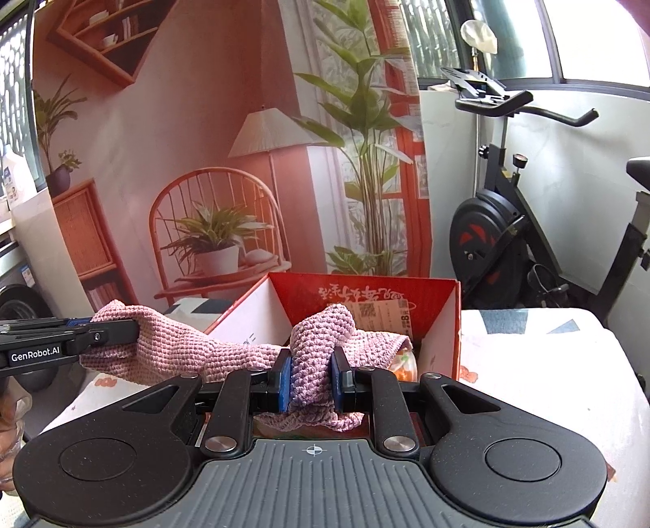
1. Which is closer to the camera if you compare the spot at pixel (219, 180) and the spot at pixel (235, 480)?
the spot at pixel (235, 480)
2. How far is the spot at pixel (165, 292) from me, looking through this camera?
935 mm
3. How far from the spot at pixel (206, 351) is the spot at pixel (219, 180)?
760 mm
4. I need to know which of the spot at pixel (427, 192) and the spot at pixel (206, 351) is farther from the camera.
the spot at pixel (427, 192)
